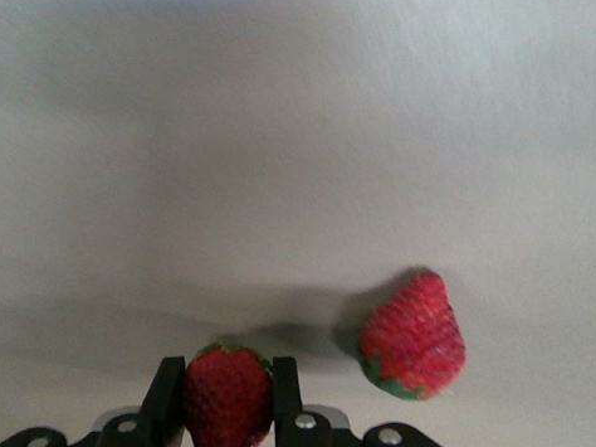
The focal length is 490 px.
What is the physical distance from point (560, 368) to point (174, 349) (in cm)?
13.4

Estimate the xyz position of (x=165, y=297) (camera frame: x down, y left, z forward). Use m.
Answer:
(0.025, 0.045, 0.162)

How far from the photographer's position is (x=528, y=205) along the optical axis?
0.15 metres

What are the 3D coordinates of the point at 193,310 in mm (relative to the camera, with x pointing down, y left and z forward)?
(29, 36, 164)

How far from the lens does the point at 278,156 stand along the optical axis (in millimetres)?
145

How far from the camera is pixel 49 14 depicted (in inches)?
5.06

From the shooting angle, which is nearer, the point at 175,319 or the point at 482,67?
the point at 482,67

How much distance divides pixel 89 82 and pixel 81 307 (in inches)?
3.01

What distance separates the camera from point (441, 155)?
0.481 ft

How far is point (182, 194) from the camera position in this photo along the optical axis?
0.15 metres

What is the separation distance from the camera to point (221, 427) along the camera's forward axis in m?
0.13

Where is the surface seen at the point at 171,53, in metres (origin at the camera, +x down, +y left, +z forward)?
(-0.048, 0.036, 0.134)

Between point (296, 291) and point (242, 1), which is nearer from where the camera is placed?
point (242, 1)

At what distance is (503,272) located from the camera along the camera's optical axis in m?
0.16

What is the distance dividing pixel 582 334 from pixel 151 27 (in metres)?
0.17

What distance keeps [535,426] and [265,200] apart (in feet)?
0.43

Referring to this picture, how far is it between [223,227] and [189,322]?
3.8cm

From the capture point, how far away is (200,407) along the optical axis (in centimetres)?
13.4

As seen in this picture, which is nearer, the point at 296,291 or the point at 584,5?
the point at 584,5

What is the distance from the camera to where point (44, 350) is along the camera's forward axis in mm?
169

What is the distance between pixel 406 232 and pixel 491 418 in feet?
0.27
